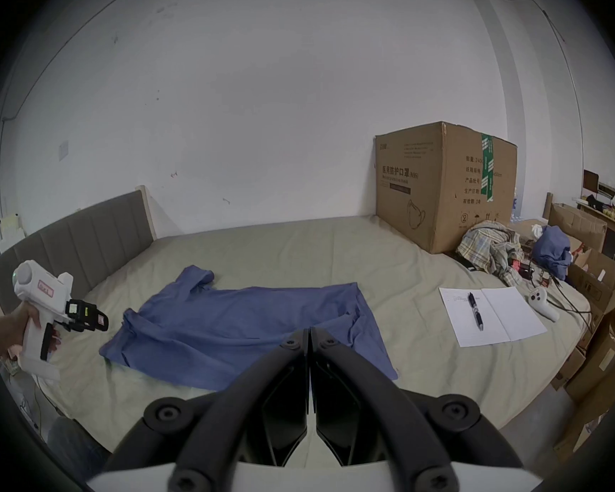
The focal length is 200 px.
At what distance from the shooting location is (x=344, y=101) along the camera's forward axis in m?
0.947

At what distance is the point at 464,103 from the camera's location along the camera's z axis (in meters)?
0.900

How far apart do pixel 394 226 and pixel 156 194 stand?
1.471 m

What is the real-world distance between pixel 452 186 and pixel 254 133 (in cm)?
100.4

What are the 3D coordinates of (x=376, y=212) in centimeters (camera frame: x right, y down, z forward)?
(43.4, -21.3, 121.5)

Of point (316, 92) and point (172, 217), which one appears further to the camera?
point (172, 217)

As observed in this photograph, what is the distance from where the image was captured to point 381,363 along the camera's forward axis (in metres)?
0.311

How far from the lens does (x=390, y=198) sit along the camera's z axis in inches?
38.93

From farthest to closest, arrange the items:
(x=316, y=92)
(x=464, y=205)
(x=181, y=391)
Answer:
1. (x=316, y=92)
2. (x=464, y=205)
3. (x=181, y=391)

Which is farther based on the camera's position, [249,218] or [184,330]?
[249,218]

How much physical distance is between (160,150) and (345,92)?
46.25 inches

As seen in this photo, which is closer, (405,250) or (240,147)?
(405,250)

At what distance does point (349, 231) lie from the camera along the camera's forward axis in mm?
964

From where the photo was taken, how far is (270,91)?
90.0 cm

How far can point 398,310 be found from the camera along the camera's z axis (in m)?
0.434

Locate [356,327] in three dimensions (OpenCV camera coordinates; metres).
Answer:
(0.105, 0.174, 0.403)

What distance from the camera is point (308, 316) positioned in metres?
0.445

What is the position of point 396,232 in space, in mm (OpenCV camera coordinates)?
(430, -66, 912)

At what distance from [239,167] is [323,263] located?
0.777 metres

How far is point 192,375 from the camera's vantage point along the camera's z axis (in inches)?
11.60

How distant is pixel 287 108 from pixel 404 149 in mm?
661

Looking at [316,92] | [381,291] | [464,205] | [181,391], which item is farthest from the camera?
[316,92]

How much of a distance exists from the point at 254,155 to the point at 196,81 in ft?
2.086
